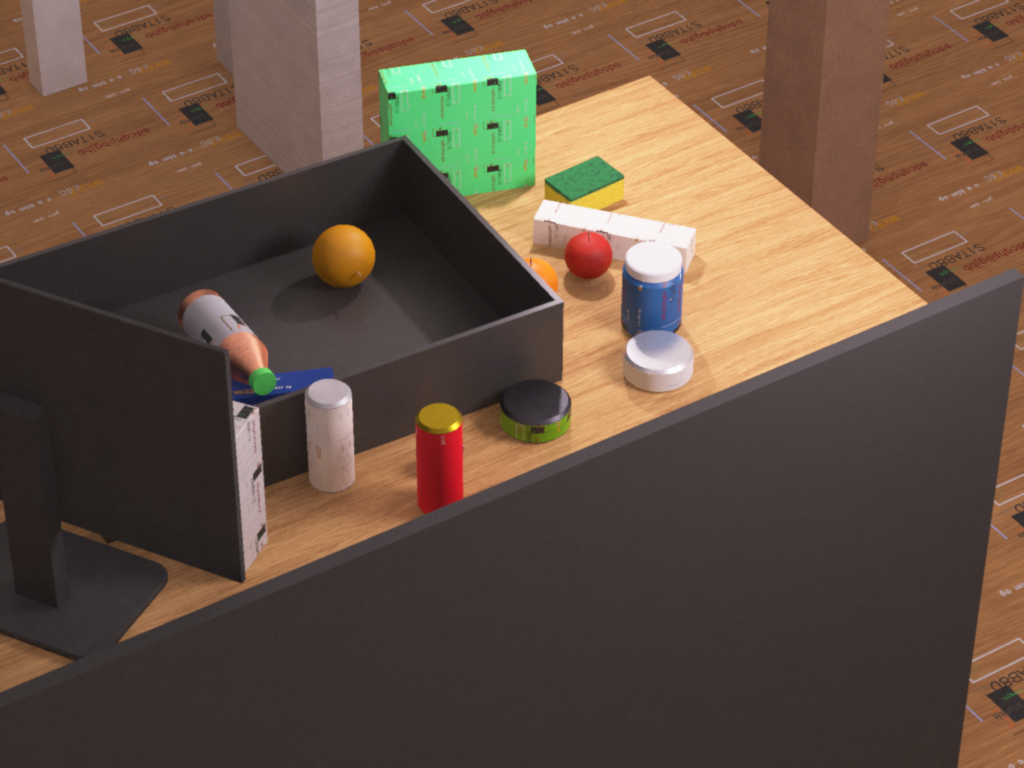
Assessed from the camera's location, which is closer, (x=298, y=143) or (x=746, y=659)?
(x=746, y=659)

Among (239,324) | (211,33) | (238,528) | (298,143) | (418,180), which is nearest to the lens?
(238,528)

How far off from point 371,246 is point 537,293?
10.23 inches

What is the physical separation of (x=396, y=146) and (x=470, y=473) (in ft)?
1.731

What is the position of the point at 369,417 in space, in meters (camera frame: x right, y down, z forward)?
(-0.167, 0.039, 3.526)

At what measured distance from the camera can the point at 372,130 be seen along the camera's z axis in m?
5.581

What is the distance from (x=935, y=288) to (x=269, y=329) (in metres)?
1.808

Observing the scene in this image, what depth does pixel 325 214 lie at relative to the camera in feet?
12.627

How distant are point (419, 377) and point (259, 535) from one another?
0.282 meters

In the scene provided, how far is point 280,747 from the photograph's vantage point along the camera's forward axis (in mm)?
3315

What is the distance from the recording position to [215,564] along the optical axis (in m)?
3.205

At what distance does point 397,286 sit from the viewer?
12.458ft

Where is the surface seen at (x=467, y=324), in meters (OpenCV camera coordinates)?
(-0.055, -0.074, 3.737)

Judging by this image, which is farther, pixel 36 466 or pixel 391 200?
pixel 391 200

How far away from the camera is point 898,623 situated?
385.7 centimetres

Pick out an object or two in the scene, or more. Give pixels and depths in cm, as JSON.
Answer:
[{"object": "sponge", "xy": [586, 185], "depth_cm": 390.5}]

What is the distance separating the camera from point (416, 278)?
3.810m

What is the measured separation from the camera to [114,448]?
316.9 cm
